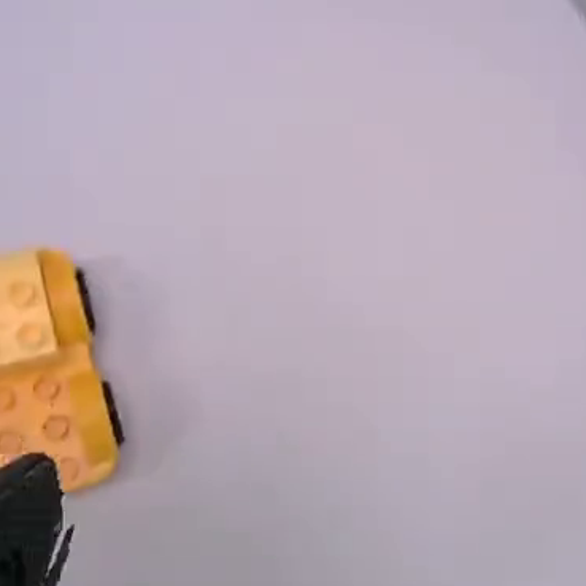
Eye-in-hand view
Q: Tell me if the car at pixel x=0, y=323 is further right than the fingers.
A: No.
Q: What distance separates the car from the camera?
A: 8.8 inches.
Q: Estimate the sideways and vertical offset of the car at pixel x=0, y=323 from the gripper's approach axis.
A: Left: 5.1 inches, down: 1.8 inches.
